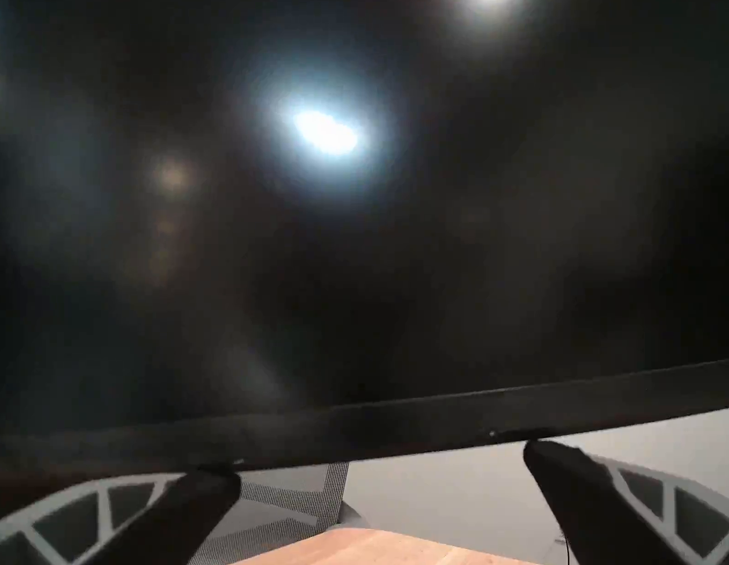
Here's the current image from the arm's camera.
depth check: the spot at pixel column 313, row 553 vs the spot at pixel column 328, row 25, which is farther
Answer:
the spot at pixel column 313, row 553
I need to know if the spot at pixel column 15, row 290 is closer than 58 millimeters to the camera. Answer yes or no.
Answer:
No.
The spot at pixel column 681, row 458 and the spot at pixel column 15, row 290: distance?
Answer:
Roughly 2554 millimeters.
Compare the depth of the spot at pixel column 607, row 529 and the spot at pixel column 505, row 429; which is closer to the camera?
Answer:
That would be the spot at pixel column 607, row 529.
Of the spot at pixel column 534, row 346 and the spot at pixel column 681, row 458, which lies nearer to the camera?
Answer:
That would be the spot at pixel column 534, row 346.
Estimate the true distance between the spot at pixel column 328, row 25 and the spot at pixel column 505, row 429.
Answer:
About 107 millimeters.
